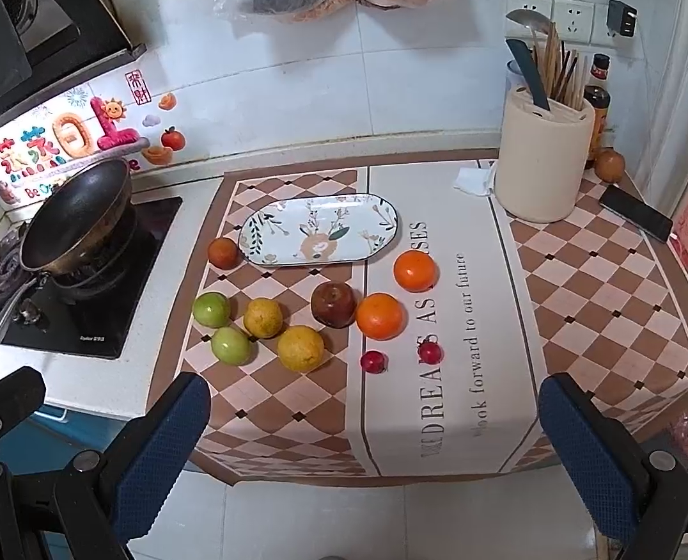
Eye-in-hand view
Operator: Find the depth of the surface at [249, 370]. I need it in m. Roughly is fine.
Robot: About 0.55 meters.
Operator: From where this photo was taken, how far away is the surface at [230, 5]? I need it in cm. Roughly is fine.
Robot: About 44 centimeters from the camera.
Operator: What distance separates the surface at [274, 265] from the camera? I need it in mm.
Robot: Approximately 624 millimeters.
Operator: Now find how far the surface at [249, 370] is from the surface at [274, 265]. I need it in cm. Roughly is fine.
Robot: Best guess: 17 centimeters.
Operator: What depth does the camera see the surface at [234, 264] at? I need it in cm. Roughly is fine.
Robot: Roughly 67 centimeters.
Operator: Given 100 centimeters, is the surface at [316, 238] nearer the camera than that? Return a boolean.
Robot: true
